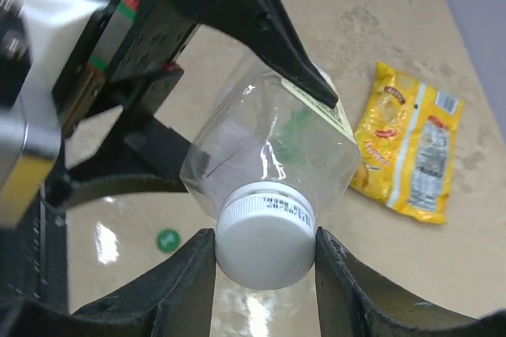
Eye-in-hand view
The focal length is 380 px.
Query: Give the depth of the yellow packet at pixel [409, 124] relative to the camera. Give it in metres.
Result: ~0.588m
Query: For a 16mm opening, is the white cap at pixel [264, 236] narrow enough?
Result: No
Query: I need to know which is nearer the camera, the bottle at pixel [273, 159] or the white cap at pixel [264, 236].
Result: The white cap
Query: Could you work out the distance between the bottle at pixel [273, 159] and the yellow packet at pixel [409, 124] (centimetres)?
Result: ~48.1cm
